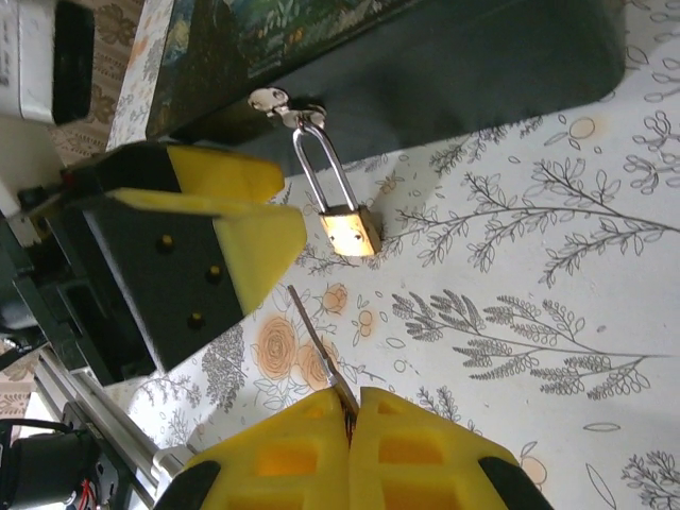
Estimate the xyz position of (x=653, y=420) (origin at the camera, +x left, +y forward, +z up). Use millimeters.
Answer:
(-99, 131, -53)

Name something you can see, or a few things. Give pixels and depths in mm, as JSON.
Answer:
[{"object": "small silver hasp", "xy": [278, 104], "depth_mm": 182}]

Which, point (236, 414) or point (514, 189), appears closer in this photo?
point (514, 189)

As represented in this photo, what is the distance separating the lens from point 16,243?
0.133 m

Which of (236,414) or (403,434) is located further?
(236,414)

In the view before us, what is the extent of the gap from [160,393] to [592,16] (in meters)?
0.383

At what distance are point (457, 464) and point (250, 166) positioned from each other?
19.9 cm

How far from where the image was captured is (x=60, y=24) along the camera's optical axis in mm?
139

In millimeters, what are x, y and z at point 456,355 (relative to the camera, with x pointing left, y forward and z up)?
(-50, 181, -44)

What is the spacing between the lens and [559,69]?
14.5 centimetres

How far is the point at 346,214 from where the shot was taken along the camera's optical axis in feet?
0.694

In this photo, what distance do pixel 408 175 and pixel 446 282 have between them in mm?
62

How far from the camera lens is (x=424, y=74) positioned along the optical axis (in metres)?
0.153

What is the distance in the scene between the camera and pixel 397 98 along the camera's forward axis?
17.1 centimetres

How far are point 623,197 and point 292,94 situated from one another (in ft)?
0.441

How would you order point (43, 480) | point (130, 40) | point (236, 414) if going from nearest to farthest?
point (236, 414) → point (43, 480) → point (130, 40)

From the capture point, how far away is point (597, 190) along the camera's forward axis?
156mm

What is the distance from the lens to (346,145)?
0.223 m
